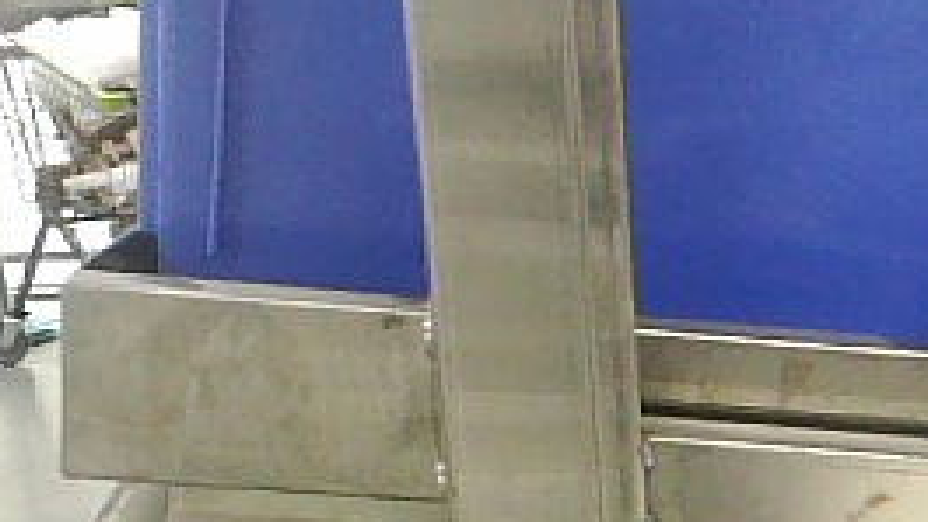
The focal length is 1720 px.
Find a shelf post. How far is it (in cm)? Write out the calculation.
Location: (520, 232)
Opposite edges: (429, 259), (632, 246)
Span in the image = sqrt((632 - 429)**2 + (259 - 246)**2) = 203 px
Physical span ~ 6.1 cm
Depth = focal length * physical span / span in the image = 1720 * 6.1 / 203 = 51.7 cm
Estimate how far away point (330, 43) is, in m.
0.618
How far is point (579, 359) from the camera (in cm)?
53.4
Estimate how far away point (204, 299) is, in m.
0.576
